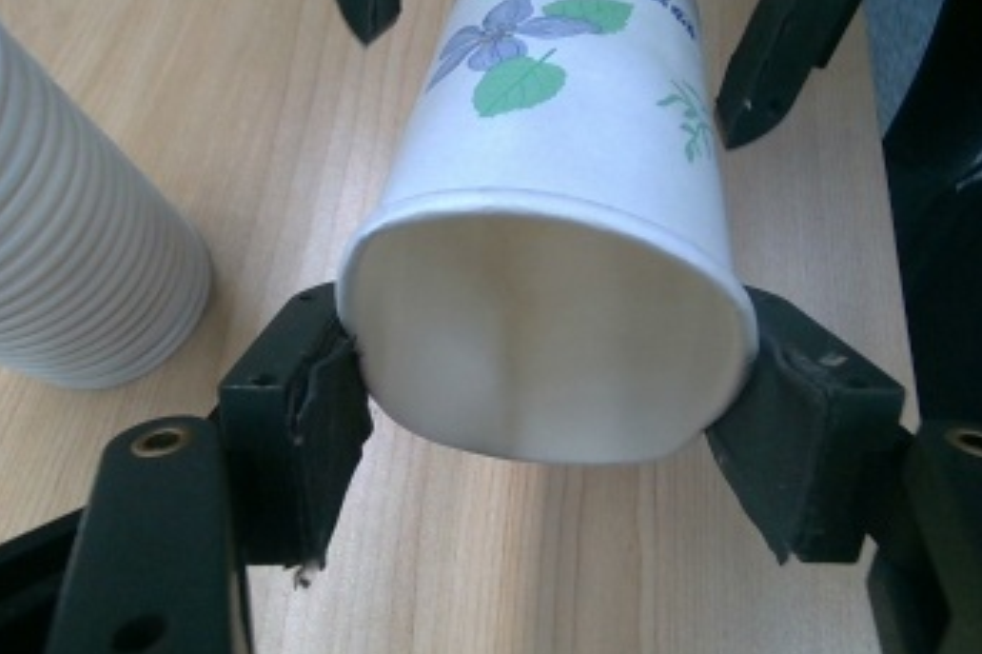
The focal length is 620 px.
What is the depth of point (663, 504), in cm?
19.1
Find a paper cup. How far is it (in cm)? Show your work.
Pixel: (546, 309)
Edge pixels: (363, 227), (723, 227)
Size in the image = 723 − 363 = 360 px
Real size ≈ 4.4 cm
Depth = focal length × real size / size in the image = 620 × 4.4 / 360 = 7.6 cm
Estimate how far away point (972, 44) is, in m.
0.33
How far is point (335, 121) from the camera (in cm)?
24.3
